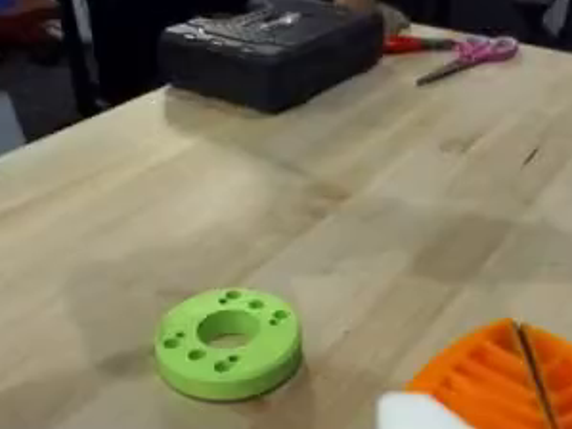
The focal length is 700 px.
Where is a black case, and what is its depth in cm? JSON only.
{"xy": [261, 60], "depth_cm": 70.8}
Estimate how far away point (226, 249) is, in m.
0.53
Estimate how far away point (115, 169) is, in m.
0.63
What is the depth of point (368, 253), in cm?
52.8
